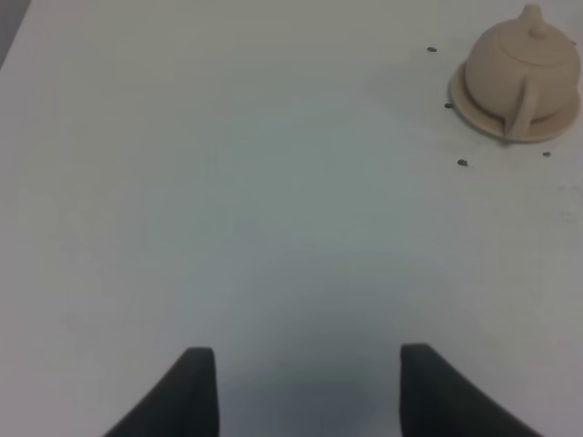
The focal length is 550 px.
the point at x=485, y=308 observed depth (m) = 0.377
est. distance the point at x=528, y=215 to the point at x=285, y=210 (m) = 0.180
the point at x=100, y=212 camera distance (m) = 0.416
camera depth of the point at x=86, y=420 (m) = 0.336
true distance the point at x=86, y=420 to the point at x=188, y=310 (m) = 0.089
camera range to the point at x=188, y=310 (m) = 0.374
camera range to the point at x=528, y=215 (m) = 0.412
